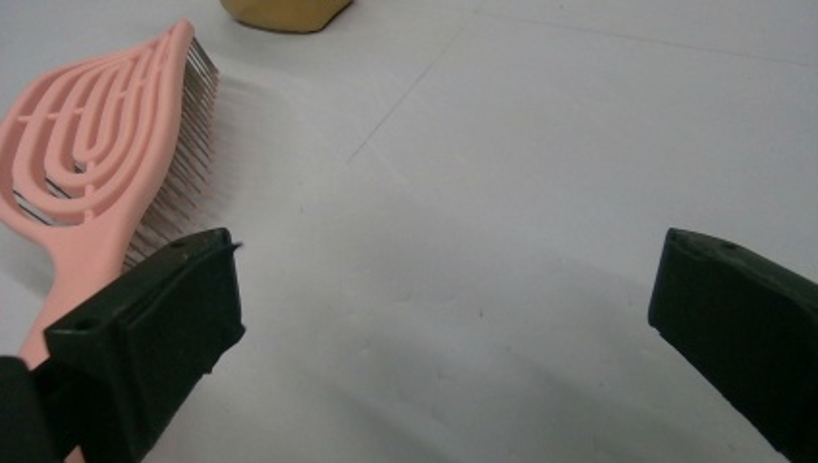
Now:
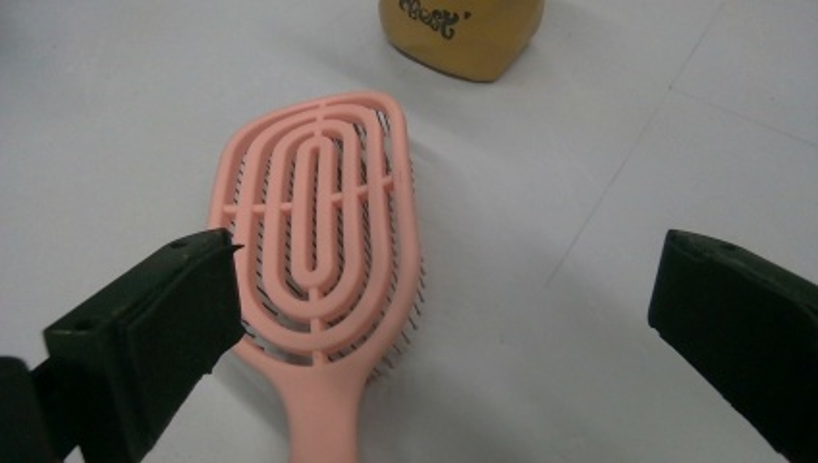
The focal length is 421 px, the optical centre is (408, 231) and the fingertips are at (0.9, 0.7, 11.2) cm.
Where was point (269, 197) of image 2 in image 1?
[63, 108]
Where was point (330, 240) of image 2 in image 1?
[109, 122]
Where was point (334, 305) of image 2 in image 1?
[105, 169]
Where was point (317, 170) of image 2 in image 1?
[111, 83]
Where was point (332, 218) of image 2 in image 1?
[114, 110]
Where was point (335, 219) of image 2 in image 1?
[120, 111]
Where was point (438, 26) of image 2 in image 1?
out of view
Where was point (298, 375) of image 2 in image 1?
[67, 232]
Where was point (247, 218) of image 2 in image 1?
[39, 123]
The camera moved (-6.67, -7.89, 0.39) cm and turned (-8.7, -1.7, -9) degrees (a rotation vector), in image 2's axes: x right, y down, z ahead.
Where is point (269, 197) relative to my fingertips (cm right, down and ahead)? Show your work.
Match in image 1: (63, 108)
Lens distortion: small
With the camera's turn undone = (63, 108) rotated by (8.7, 1.7, 9) degrees = (90, -16)
Shift in y = -16 − 197 = -213 px
Pixels from centre = -16 − 231 = -247 px
Depth = (focal length × move down − pixels from centre × move ahead) / shift = (421 × (-7.89) − (-247) × 0.39) / (-213) = (-3321.69 − (-96.33)) / (-213) = -3225.36 / (-213) = 15.1 cm
Right of the camera = (x − centre x) × depth / focal length = (269 − 408) × 15.1 / 421 = -5.0 cm
Down from the camera = (y − centre y) × depth / focal length = (197 − 231) × 15.1 / 421 = -1.2 cm
From the fingertips = (right, down, depth) − fingertips = (-5.0, -1.2, 15.1) − (0.9, 0.7, 11.2) = (-5.9, -1.9, 3.9) cm
Would closing now pinch that exact spot? no
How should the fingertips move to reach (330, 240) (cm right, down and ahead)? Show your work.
Match in image 1: (109, 122)
Lens distortion: small
With the camera's turn undone = (109, 122) rotated by (8.7, 1.7, 9) degrees = (136, 6)
Shift in y = 6 − 240 = -234 px
Pixels from centre = 6 − 231 = -225 px
Depth = (focal length × move down − pixels from centre × move ahead) / shift = (421 × (-7.89) − (-225) × 0.39) / (-234) = (-3321.69 − (-87.75)) / (-234) = -3233.94 / (-234) = 13.8 cm
Right of the camera = (x − centre x) × depth / focal length = (330 − 408) × 13.8 / 421 = -2.6 cm
Down from the camera = (y − centre y) × depth / focal length = (240 − 231) × 13.8 / 421 = 0.3 cm
From the fingertips = (right, down, depth) − fingertips = (-2.6, 0.3, 13.8) − (0.9, 0.7, 11.2) = (-3.5, -0.4, 2.6) cm
Would closing now pinch that exact spot? no
